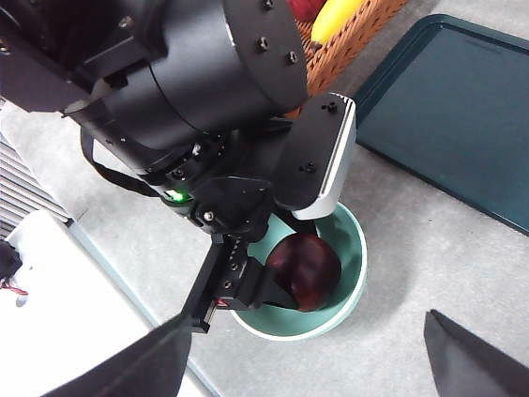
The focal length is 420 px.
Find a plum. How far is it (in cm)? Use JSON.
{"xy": [305, 271], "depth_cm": 29.3}
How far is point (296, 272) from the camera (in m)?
0.293
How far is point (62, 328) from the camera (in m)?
0.444
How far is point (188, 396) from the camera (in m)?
0.365
